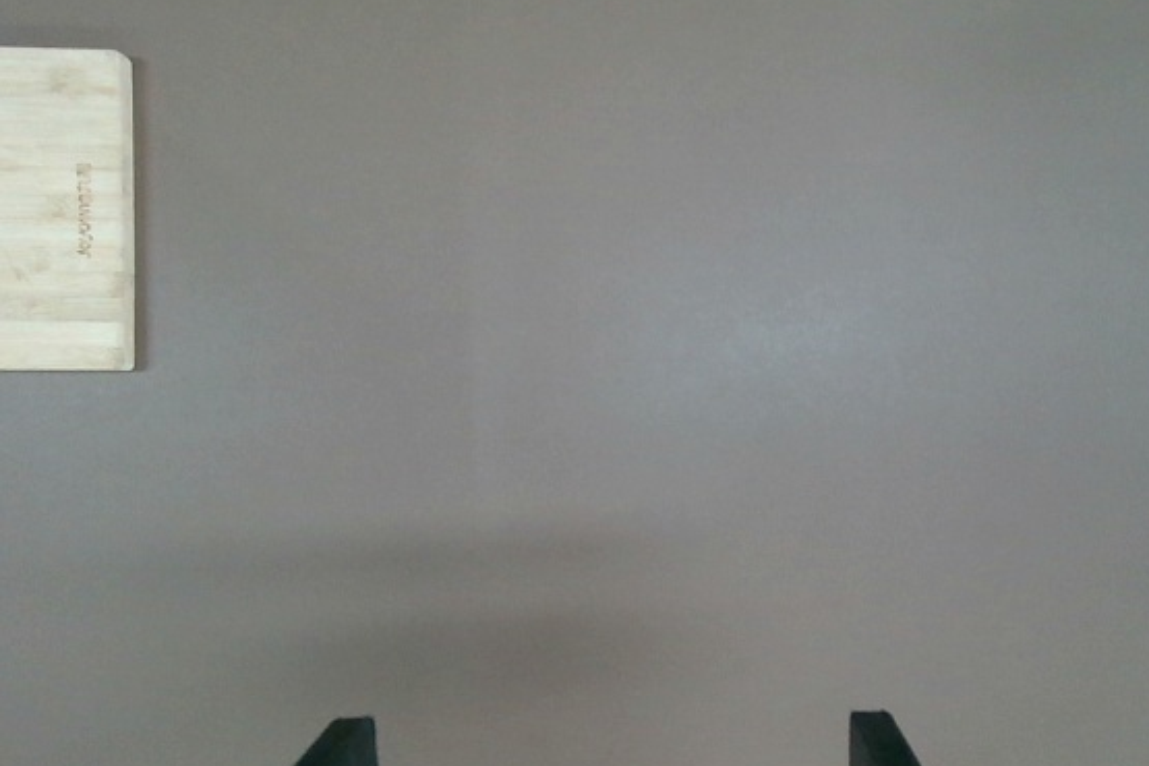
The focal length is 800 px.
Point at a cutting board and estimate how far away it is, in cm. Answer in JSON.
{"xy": [67, 100], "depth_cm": 59.4}
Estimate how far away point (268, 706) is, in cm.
62.7
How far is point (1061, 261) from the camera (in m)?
0.627
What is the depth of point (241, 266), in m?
0.616
